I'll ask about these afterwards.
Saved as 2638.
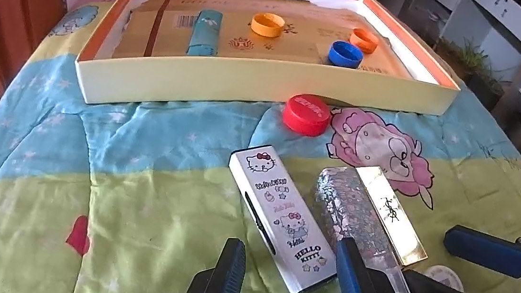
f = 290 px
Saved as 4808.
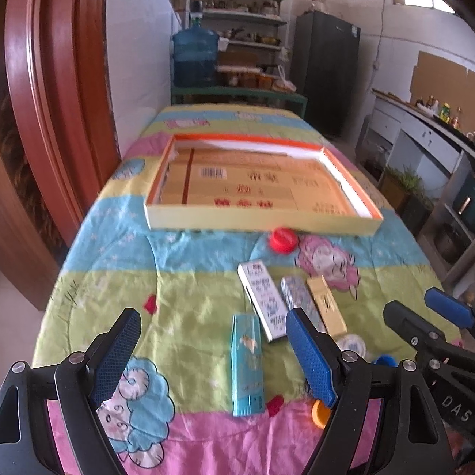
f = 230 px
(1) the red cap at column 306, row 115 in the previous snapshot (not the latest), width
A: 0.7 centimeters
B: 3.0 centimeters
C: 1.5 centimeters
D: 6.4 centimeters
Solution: B: 3.0 centimeters
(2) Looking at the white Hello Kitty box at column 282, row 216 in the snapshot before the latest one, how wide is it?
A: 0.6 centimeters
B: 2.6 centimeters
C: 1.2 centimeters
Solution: B: 2.6 centimeters
